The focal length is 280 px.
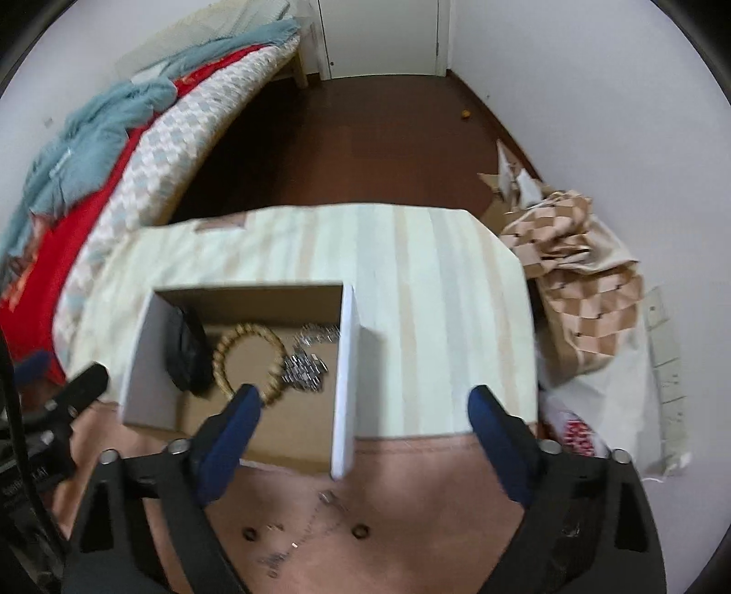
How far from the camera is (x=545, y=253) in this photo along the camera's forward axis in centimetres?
47.6

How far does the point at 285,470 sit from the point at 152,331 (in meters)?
0.163

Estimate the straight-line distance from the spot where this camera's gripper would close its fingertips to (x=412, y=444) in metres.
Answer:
0.100

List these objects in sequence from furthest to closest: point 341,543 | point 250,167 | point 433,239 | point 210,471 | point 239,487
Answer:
point 250,167 > point 433,239 > point 239,487 > point 341,543 > point 210,471

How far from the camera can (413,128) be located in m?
1.125

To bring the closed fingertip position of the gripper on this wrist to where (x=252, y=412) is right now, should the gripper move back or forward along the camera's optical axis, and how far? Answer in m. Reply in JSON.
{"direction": "back", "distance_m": 0.033}

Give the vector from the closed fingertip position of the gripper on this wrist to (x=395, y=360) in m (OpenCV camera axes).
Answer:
(0.025, 0.004, 0.096)

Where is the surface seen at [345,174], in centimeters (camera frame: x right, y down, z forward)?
(-7.0, -51.7, 98.8)

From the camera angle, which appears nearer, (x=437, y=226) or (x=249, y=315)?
(x=249, y=315)

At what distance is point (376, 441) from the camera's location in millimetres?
199

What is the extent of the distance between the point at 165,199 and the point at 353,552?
24.74 inches

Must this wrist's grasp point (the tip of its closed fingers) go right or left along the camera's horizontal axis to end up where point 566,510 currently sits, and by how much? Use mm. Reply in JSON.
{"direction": "right", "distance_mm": 46}

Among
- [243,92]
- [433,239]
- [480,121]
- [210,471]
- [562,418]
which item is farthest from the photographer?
[480,121]

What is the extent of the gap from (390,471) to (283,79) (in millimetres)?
2310

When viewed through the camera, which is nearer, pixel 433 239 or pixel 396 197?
pixel 433 239

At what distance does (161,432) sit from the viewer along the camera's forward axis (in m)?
0.176

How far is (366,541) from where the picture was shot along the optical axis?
6.43 inches

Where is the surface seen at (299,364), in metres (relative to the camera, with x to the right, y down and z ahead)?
(-0.053, 0.044, 0.224)

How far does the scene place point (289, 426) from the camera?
0.207 m

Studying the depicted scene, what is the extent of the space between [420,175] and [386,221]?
81.8 centimetres

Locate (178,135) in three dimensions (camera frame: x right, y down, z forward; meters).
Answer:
(-0.442, -0.416, 0.464)

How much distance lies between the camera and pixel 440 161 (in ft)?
3.290

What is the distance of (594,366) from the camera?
1.360 feet

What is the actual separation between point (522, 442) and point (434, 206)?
3.053ft

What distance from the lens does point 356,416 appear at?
0.208m

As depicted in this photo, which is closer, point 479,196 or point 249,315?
point 249,315
